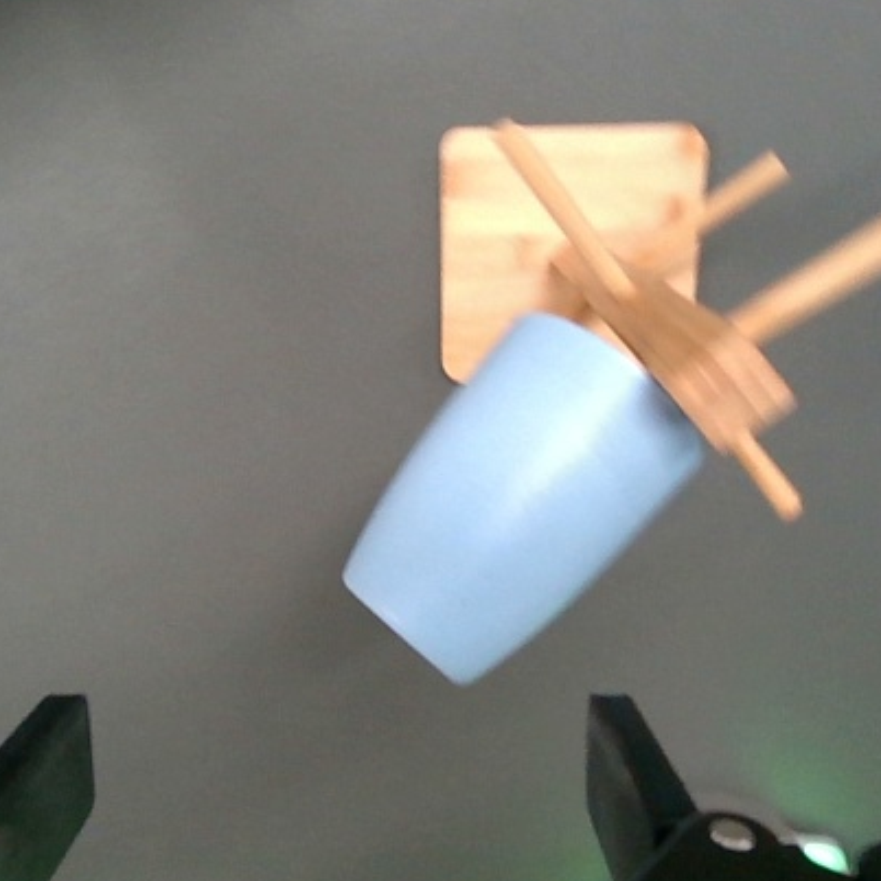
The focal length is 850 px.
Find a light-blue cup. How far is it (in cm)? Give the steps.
Pixel: (559, 450)
Opposite edges: (395, 631), (635, 363)
Apparent size = sqrt((635 - 395)**2 + (631 - 363)**2) = 360 px
True size ~ 11.3 cm
Distance = focal length * true size / apparent size = 850 * 11.3 / 360 = 26.7 cm
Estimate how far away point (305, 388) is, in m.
0.589
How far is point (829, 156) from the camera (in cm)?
51.8
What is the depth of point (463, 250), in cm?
55.2
